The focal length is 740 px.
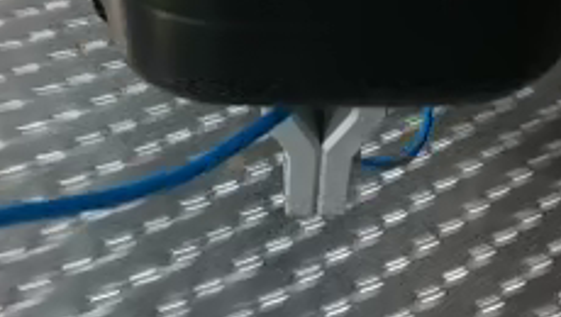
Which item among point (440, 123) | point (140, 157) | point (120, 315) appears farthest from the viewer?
point (440, 123)

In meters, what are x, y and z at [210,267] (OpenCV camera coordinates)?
(-0.022, 0.034, 0.229)

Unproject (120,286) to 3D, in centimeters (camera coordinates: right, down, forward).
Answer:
(-4.7, 3.8, 21.9)

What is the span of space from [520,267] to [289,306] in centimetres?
8.4

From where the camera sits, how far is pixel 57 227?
22.8cm

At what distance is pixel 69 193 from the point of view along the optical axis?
9.35 inches

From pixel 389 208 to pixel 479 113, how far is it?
7.1cm

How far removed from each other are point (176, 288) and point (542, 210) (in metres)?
0.14

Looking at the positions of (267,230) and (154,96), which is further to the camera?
(154,96)

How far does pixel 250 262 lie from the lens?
0.767 feet

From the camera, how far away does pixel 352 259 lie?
0.794 ft

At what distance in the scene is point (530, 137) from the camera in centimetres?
30.0

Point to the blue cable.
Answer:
(40, 208)

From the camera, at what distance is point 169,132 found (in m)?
0.26

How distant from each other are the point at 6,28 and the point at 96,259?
0.373 feet

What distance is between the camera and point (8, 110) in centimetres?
25.7

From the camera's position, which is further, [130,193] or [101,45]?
[101,45]

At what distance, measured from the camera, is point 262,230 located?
243 mm
